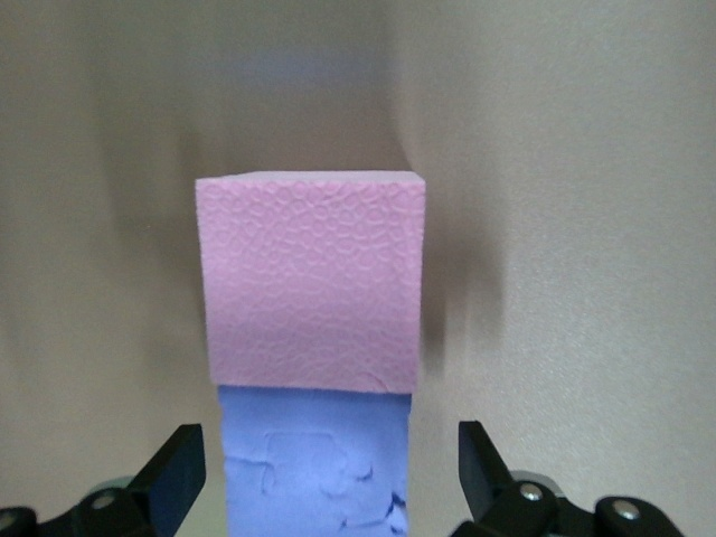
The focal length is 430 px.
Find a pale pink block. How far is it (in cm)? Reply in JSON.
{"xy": [311, 254], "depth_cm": 11.8}
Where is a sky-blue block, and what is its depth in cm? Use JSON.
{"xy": [317, 459], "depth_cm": 13.2}
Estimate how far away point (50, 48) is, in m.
0.178
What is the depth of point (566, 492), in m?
0.188
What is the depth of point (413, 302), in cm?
11.7
